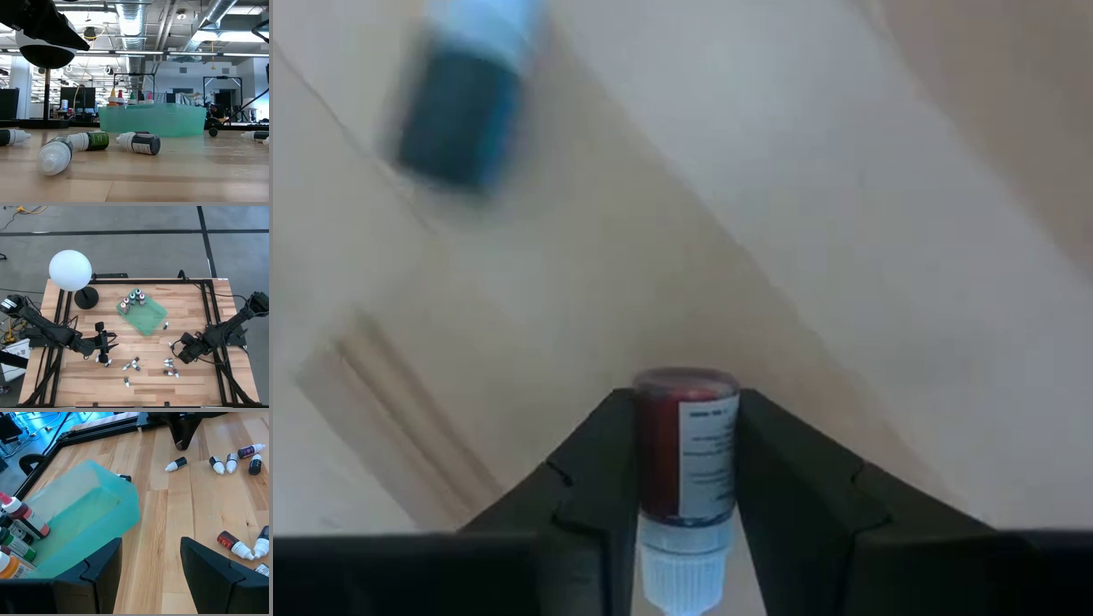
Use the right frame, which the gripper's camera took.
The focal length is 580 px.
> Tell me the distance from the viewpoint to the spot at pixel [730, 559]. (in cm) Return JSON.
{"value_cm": 11.7}
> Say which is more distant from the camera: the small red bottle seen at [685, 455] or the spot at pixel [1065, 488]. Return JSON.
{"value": "spot at pixel [1065, 488]"}
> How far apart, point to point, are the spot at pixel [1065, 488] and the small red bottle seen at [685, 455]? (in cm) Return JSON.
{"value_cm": 7.8}
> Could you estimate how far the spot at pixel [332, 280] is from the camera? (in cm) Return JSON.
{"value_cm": 11.4}
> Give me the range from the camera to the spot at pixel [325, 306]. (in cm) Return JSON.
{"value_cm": 11.4}
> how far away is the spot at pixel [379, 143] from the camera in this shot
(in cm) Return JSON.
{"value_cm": 11.2}
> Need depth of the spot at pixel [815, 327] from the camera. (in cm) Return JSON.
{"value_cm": 11.5}
